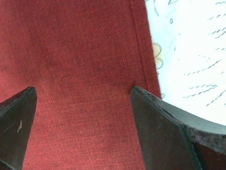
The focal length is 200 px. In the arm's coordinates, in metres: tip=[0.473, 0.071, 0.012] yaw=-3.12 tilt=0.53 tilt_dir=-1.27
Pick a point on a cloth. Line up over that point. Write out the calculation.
Cloth: at (27, 24)
Going straight down, the gripper lands at: (84, 86)
Gap right in the picture ≈ -0.042 m
Gap up in the picture ≈ 0.048 m
Picture right, in the arm's axes = (cos(yaw), sin(yaw)) = (cos(-3.12), sin(-3.12)) = (-1.000, -0.022)
Picture up, in the arm's axes = (-sin(yaw), cos(yaw)) = (0.022, -1.000)
Move = gap right × picture right + gap up × picture up = -0.042 × (-1.000, -0.022) + 0.048 × (0.022, -1.000) = (0.043, -0.047) m
Target = tip + move = (0.473, 0.071) + (0.043, -0.047) = (0.516, 0.024) m
Distance to move = √(0.043² + (-0.047)²) = 0.064 m
Lined up already (within 0.02 m)? 0.064 ≥ 0.02, so no
